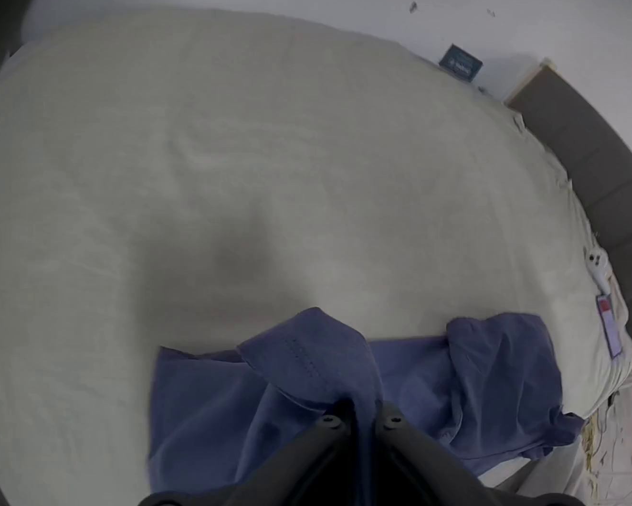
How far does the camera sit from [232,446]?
14.9cm

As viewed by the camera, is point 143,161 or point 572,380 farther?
point 572,380

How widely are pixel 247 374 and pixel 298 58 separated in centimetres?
55.8

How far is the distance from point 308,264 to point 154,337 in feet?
0.479

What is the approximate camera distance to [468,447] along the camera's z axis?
17.1cm

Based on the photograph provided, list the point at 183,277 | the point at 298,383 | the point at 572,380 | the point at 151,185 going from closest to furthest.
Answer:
1. the point at 298,383
2. the point at 183,277
3. the point at 151,185
4. the point at 572,380

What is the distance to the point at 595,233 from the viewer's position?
0.509m

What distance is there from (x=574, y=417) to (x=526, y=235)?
0.349 m

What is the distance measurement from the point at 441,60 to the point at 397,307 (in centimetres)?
113.1

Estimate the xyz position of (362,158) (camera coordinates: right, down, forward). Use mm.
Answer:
(57, -127, 345)

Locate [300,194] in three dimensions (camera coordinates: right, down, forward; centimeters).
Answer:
(-1.7, -6.2, 28.6)

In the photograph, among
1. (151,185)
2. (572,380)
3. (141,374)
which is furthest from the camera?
(572,380)

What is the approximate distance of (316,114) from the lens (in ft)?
1.205

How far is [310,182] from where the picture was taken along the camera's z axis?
29.8 centimetres

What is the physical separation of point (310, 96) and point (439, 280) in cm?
33.8

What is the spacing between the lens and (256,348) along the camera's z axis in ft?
0.405

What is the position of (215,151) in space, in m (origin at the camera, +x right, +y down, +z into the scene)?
(-0.115, -0.114, 0.283)

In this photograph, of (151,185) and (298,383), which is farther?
(151,185)

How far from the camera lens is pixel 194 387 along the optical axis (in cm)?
16.3

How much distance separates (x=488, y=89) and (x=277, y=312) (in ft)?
4.418

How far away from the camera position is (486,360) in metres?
0.213

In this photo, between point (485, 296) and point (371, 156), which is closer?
point (485, 296)

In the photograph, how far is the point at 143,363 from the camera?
170 millimetres
